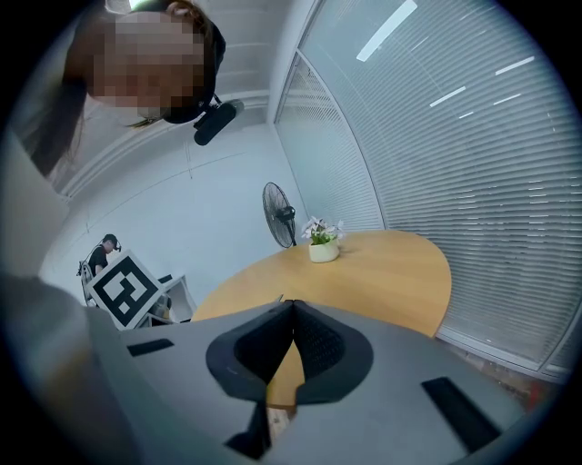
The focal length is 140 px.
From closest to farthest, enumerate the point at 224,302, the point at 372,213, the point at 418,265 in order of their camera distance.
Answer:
the point at 418,265 < the point at 224,302 < the point at 372,213

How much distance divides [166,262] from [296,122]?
2.453 m

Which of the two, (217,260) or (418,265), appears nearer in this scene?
(418,265)

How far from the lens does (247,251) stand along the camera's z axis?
6.086 feet

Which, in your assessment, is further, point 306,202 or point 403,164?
point 306,202

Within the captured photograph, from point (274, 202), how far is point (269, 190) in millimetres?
157

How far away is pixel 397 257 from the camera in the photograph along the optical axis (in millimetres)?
369

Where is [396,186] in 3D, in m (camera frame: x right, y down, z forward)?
(0.556, -0.252, 0.625)

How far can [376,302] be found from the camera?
9.48 inches

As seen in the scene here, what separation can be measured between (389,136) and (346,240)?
0.611 m

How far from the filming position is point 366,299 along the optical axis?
0.265 meters

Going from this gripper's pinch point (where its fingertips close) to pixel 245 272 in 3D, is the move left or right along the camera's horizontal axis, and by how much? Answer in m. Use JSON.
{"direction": "left", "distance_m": 0.284}

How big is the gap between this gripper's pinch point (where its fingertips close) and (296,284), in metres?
0.361

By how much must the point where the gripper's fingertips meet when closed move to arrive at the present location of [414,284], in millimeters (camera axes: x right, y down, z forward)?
(273, 61, 128)

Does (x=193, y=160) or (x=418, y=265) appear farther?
(x=193, y=160)

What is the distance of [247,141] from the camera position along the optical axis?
72.42 inches

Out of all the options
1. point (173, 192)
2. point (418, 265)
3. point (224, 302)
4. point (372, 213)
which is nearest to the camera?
point (418, 265)

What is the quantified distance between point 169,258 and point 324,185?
221.6 centimetres

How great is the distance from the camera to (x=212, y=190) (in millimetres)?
1715

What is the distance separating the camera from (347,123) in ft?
2.341

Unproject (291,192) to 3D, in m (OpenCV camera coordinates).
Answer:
(-0.029, -0.582, 1.911)

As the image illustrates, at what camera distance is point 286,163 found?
70.68 inches

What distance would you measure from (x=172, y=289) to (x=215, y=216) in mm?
1263

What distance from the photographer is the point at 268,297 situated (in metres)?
0.419

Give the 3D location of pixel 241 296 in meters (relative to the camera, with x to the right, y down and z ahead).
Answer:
(-0.198, 0.243, 0.479)

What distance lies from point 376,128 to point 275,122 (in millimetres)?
1649

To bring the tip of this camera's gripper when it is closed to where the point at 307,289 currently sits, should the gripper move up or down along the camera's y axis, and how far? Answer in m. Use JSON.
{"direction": "down", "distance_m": 0.117}
